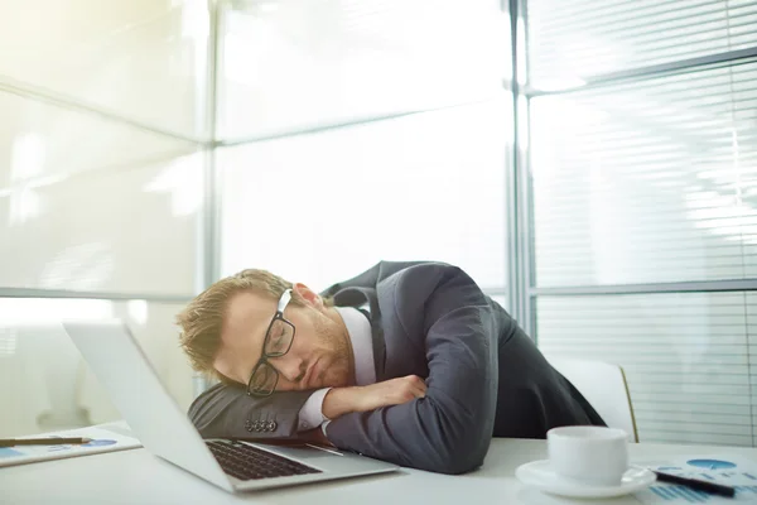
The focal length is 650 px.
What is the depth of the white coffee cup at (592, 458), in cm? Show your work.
Edges: (548, 455), (628, 455)
Physical size ≈ 9.8 cm
Size in the image = 628 - 548 = 80 px
Distance from the camera = focal length * physical size / size in the image = 650 * 9.8 / 80 = 79.6 cm
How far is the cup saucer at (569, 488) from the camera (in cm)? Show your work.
Edges: (515, 472), (655, 482)
Physical size ≈ 17.4 cm
Size in the image = sqrt((655 - 515)^2 + (482 - 472)^2) = 140 px
Distance from the camera = focal length * physical size / size in the image = 650 * 17.4 / 140 = 80.8 cm
